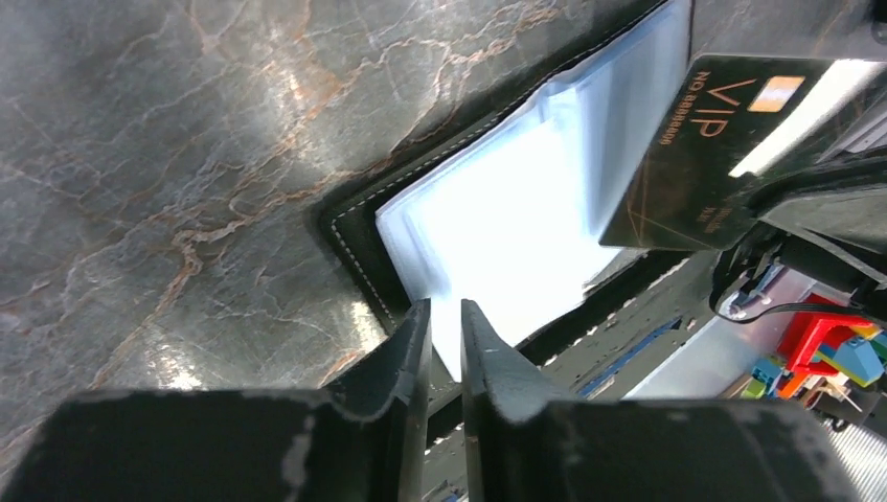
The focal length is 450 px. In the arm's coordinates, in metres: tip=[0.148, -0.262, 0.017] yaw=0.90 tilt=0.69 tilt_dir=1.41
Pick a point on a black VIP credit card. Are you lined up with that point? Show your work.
Black VIP credit card: at (682, 211)
Where the gripper would land if lowered straight down: (438, 302)
Error right in the image: about 0.083 m
Error up in the image: about 0.022 m
Image right, in the arm's axes = (cos(yaw), sin(yaw)) = (cos(0.90), sin(0.90)) = (0.622, 0.783)
Image up, in the arm's axes = (-sin(yaw), cos(yaw)) = (-0.783, 0.622)
Move = error right * image right + error up * image up = 0.083 * (0.622, 0.783) + 0.022 * (-0.783, 0.622) = (0.034, 0.079) m
Target = tip + move = (0.148, -0.262) + (0.034, 0.079) = (0.182, -0.183) m
Length of the move = sqrt(0.034^2 + 0.079^2) = 0.086 m
Lined up (within 0.02 m)? 0.086 >= 0.02, so no
